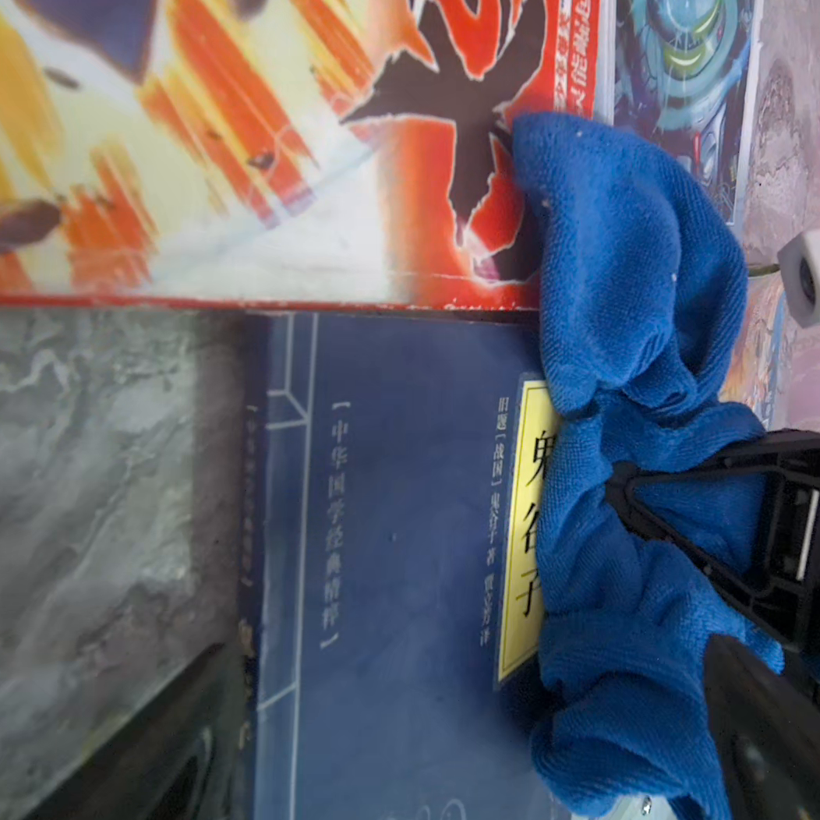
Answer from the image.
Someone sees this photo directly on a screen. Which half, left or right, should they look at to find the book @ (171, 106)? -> left
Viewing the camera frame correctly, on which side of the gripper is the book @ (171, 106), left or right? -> left
